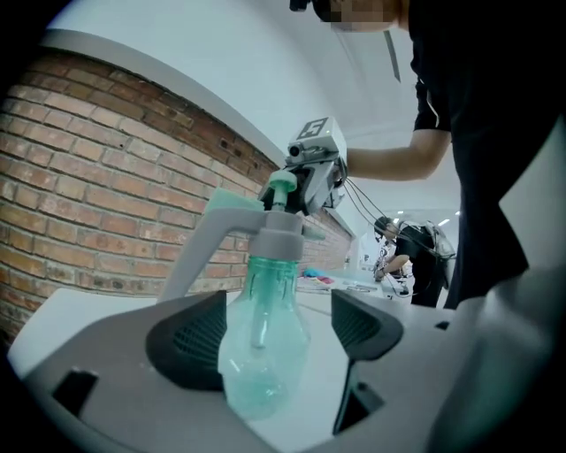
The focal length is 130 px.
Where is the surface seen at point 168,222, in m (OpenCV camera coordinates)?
(-0.361, -0.016, 0.346)

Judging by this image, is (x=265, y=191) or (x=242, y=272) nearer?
(x=265, y=191)

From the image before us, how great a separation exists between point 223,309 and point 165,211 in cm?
42.7

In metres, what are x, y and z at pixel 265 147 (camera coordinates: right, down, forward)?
(-0.078, -0.374, 0.561)

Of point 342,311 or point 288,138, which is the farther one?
point 288,138

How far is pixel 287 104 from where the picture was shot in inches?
23.88

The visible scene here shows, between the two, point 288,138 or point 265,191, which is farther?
point 288,138

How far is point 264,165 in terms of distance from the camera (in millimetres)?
689

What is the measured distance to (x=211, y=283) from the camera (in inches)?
18.22

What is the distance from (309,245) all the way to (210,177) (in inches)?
37.06

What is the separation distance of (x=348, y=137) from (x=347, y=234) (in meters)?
1.803

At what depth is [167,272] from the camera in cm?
33.8

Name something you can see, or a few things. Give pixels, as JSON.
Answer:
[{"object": "clear green spray bottle", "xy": [263, 349]}]

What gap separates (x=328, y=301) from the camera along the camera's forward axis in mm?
573

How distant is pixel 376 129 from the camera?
1592mm

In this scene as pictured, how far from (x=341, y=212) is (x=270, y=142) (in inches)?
48.79

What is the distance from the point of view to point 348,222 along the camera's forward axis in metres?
1.783

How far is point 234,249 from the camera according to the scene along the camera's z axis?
555mm
